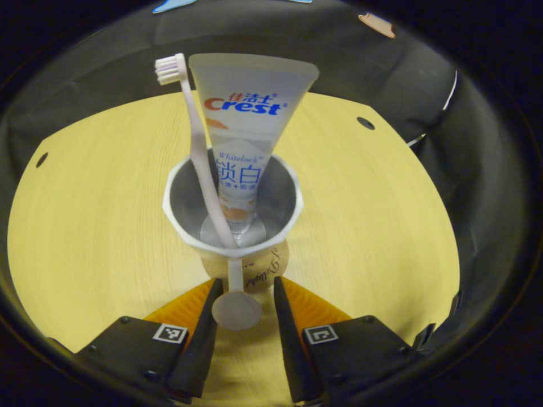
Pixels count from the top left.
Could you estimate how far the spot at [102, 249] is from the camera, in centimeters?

15.6 centimeters or so.

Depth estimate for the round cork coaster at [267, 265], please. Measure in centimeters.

Maybe 19.7 centimeters.

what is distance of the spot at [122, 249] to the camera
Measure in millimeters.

About 165 millimeters from the camera.

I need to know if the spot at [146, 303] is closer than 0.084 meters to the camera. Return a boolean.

false

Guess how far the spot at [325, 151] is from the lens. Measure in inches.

About 12.8 inches from the camera.

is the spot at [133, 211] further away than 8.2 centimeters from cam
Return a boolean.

true

